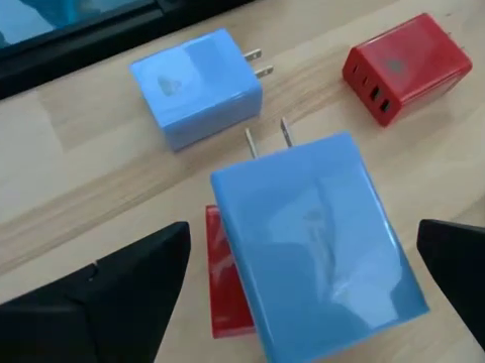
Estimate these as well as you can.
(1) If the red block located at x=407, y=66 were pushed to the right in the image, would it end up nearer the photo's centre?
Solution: no
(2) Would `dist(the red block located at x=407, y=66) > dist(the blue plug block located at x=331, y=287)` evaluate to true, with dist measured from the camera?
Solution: yes
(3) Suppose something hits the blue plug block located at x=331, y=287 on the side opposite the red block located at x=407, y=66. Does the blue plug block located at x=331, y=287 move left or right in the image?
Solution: right
